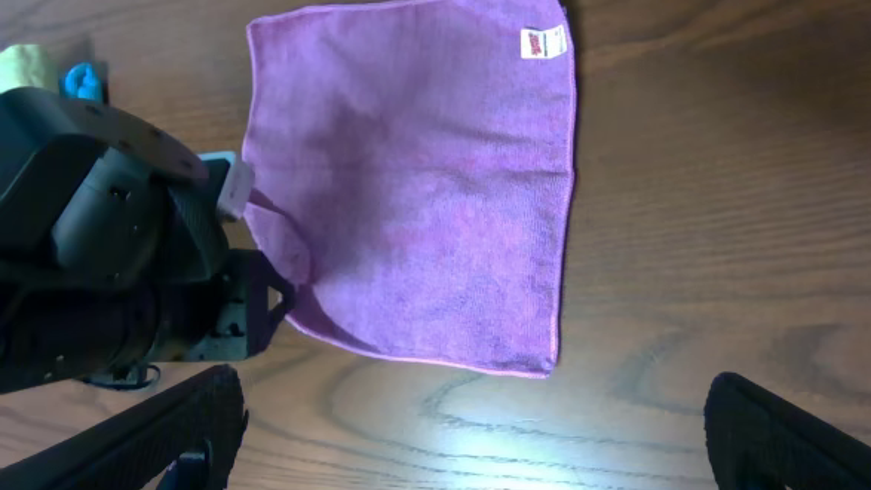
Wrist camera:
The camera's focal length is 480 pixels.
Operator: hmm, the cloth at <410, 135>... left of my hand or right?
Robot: left
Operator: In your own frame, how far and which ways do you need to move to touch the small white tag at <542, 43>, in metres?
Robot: 0.050 m to the right; 0.049 m up; 0.304 m forward
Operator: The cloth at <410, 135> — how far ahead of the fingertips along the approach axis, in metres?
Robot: 0.310 m
